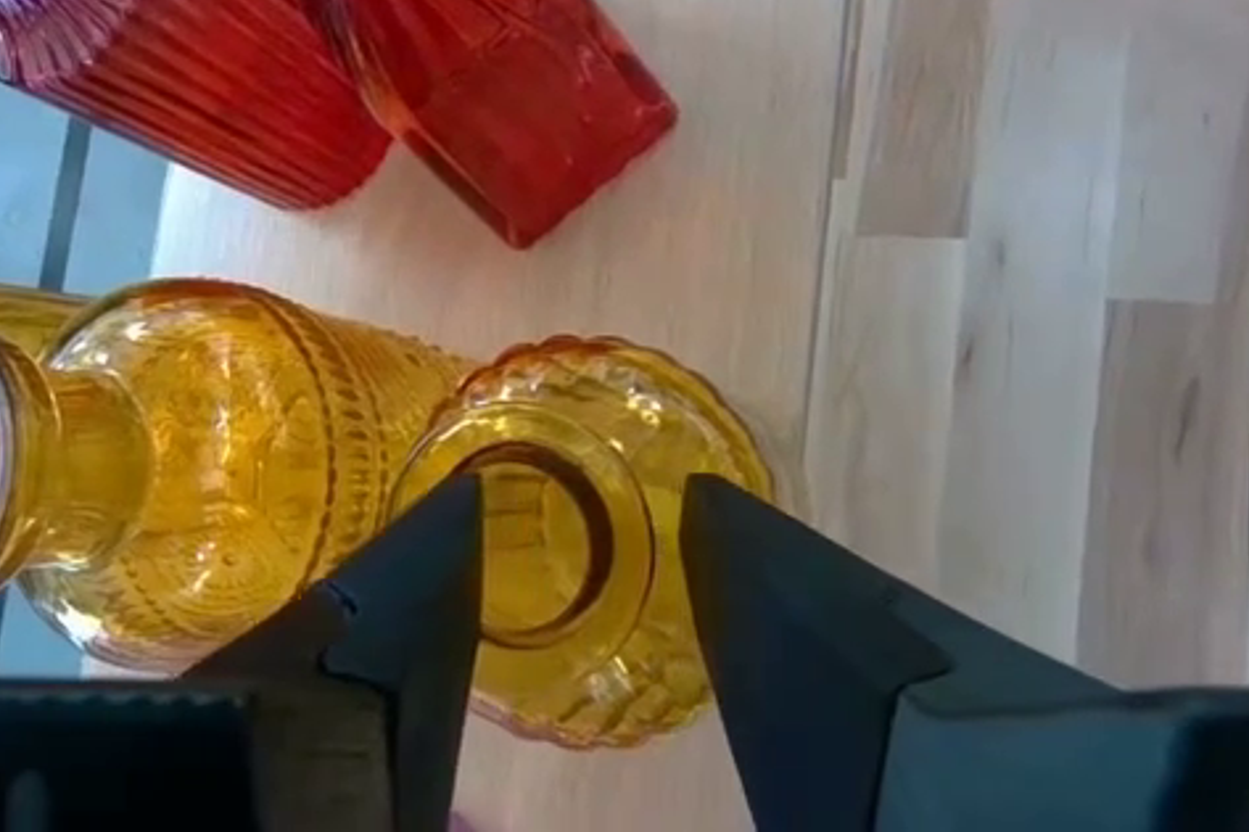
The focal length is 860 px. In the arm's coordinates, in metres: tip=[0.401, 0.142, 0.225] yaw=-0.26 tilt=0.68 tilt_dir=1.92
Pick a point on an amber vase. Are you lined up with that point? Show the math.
Amber vase: at (576, 529)
Spot straight below the gripper: (596, 514)
Offset right in the picture ≈ 0.000 m
Offset up in the picture ≈ -0.002 m
Picture right, in the arm's axes = (cos(yaw), sin(yaw)) = (cos(-0.26), sin(-0.26)) = (0.966, -0.257)
Picture up, in the arm's axes = (-sin(yaw), cos(yaw)) = (0.257, 0.966)
Move = offset right * picture right + offset up * picture up = 0.000 * (0.966, -0.257) + (-0.002) * (0.257, 0.966) = (-0.001, -0.002) m
Goal = tip + move = (0.401, 0.142) + (-0.001, -0.002) = (0.400, 0.140) m
Distance to move = sqrt((-0.001)^2 + (-0.002)^2) = 0.002 m
Lined up (within 0.02 m)? 0.002 < 0.02, so yes
